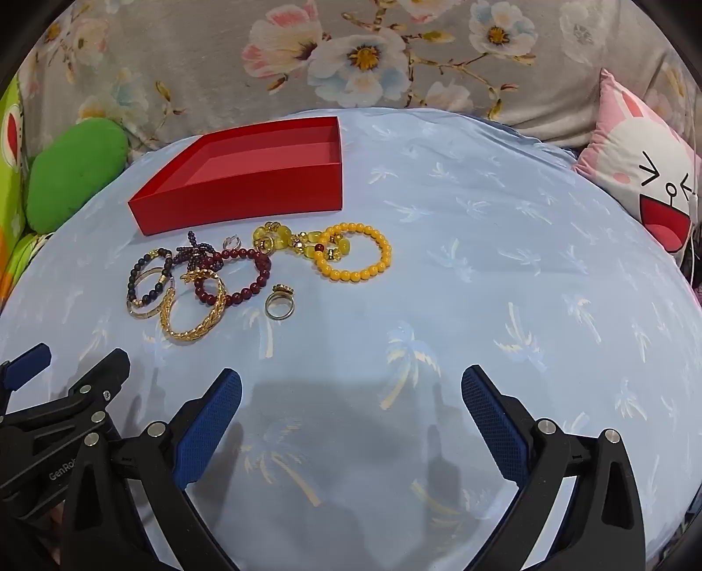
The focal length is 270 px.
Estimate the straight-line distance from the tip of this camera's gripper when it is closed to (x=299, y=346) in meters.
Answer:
0.049

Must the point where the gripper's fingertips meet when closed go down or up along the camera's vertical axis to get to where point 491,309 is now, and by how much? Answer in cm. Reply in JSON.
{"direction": "up", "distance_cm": 2.6}

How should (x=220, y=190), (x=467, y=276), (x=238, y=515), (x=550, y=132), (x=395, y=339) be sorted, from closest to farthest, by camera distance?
(x=238, y=515) → (x=395, y=339) → (x=467, y=276) → (x=220, y=190) → (x=550, y=132)

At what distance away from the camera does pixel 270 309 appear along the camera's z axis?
182mm

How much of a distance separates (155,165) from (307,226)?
44.3 centimetres

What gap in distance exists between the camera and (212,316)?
0.168 m

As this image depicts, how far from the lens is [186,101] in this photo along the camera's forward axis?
42.9 cm

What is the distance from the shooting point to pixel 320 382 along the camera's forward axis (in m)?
0.148

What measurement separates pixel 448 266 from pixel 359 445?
0.149 metres

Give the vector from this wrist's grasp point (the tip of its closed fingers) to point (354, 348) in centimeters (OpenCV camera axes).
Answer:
(0.0, -0.4, 3.3)

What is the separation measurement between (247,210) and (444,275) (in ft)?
0.627

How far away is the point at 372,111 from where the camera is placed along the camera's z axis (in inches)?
18.30

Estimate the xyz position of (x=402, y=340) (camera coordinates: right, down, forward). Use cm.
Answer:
(3.1, 2.8, 16.5)

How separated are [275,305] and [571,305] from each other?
0.246 meters

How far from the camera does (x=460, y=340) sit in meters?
0.164

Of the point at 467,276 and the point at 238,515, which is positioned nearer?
the point at 238,515

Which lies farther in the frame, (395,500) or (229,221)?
(229,221)

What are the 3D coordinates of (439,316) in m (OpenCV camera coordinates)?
(0.059, 0.014, 0.177)

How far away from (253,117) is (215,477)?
2.235 feet

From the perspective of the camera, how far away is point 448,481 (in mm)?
109

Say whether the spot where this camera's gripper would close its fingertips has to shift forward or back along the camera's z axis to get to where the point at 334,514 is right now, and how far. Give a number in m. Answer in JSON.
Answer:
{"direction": "back", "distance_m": 0.029}

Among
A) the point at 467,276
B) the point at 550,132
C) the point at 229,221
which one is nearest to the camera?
the point at 467,276

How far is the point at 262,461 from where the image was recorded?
11.7cm

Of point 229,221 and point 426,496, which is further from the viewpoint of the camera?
point 229,221

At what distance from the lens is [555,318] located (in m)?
0.173

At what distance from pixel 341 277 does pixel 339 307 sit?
0.99 inches

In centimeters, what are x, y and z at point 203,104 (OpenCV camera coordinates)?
(-35.2, -45.0, 45.0)
